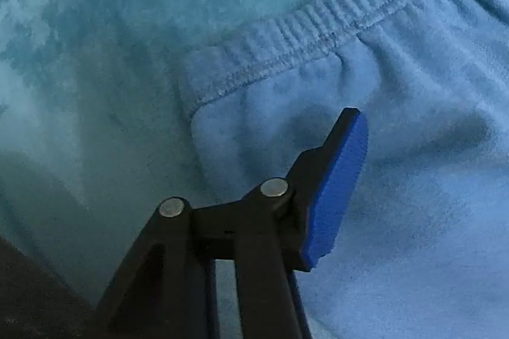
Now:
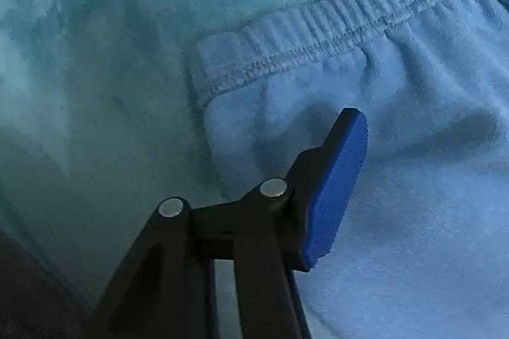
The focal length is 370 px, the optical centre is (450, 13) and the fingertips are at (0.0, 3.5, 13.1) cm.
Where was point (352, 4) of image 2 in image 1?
[325, 11]
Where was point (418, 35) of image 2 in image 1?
[390, 35]
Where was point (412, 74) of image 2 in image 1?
[387, 73]
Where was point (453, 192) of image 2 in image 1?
[438, 188]
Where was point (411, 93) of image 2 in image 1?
[386, 90]
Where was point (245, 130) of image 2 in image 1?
[230, 137]
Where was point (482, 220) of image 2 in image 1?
[470, 215]
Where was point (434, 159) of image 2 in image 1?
[416, 156]
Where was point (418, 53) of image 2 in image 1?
[391, 52]
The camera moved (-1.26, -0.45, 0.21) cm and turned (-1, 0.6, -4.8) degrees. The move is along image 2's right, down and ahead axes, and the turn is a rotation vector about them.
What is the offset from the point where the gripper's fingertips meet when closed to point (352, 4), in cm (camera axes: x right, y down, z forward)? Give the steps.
In image 1: (325, 11)
Lens distortion: too large to triangulate
Estimated depth: about 14.1 cm
Right of the camera = (x - centre x) * depth / focal length = (352 - 450) * 14.1 / 370 = -3.7 cm
Down from the camera = (y - centre y) * depth / focal length = (4 - 13) * 14.1 / 370 = -0.3 cm
Offset = (right, down, depth) - fingertips = (-3.7, -0.3, 14.1) - (0.0, 3.5, 13.1) = (-3.7, -3.8, 1.0) cm
Would the fingertips close on that exact spot? no
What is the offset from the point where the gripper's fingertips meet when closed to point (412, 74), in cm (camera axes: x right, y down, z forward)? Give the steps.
In image 1: (387, 73)
Lens distortion: small
Corrected for the turn = (387, 73) rotated by (1, -0.6, 4.8) degrees = (379, 61)
Disparity in x = 379 - 412 = -33 px
Pixels from centre = 379 - 450 = -71 px
Depth = (focal length * move right - pixels from centre * move ahead) / disparity = (370 * (-1.26) - (-71) * 0.21) / (-33) = (-466.2 - (-14.91)) / (-33) = -451.29 / (-33) = 13.7 cm
Right of the camera = (x - centre x) * depth / focal length = (412 - 450) * 13.7 / 370 = -1.4 cm
Down from the camera = (y - centre y) * depth / focal length = (74 - 13) * 13.7 / 370 = 2.3 cm
Offset = (right, down, depth) - fingertips = (-1.4, 2.3, 13.7) - (0.0, 3.5, 13.1) = (-1.4, -1.2, 0.6) cm
Would the fingertips close on that exact spot? maybe
